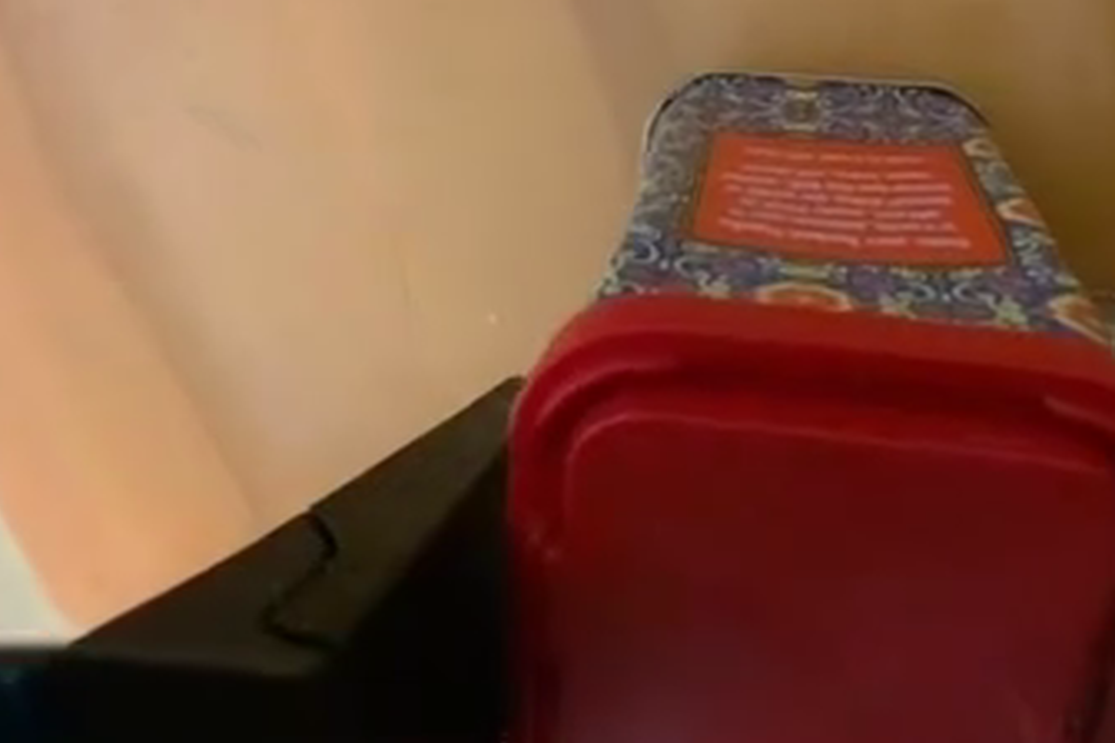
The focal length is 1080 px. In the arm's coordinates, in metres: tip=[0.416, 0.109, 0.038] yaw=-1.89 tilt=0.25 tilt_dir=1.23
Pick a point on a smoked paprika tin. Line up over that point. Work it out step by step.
Smoked paprika tin: at (854, 489)
Spot straight below the gripper: (795, 415)
Offset right in the image ≈ 0.010 m
Offset up in the image ≈ 0.016 m (as if seen from straight overhead; perspective puts the point's pixel below the landing spot)
Image right, in the arm's axes = (cos(yaw), sin(yaw)) = (cos(-1.89), sin(-1.89)) = (-0.314, -0.949)
Image up, in the arm's axes = (-sin(yaw), cos(yaw)) = (0.949, -0.314)
Move = offset right × image right + offset up × image up = 0.010 × (-0.314, -0.949) + 0.016 × (0.949, -0.314) = (0.012, -0.015) m
Goal = tip + move = (0.416, 0.109) + (0.012, -0.015) = (0.428, 0.094) m
Length of the move = √(0.012² + (-0.015)²) = 0.019 m
Lined up before the move (within 0.02 m)? 0.019 < 0.02, so yes
